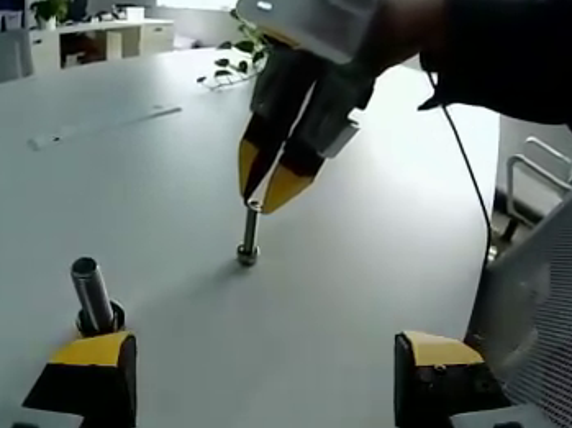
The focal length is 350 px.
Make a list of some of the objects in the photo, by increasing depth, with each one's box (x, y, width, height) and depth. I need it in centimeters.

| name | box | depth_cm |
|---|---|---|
| metal cylinder | [70, 257, 46, 76] | 19.3 |
| metal cylinder | [238, 200, 23, 66] | 29.5 |

